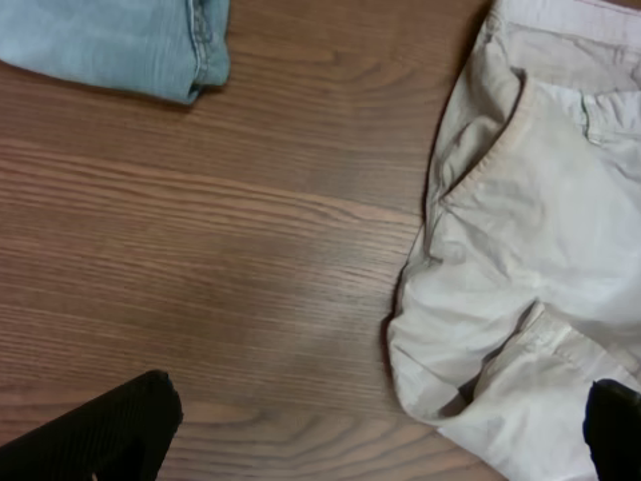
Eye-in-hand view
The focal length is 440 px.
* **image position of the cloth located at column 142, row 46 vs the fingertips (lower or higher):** Higher.
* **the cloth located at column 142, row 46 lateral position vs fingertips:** Left: 160 millimetres.
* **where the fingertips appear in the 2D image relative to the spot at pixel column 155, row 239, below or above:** Below.
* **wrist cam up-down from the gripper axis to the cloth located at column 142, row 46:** Up: 63 millimetres.
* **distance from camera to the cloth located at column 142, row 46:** 286 millimetres.
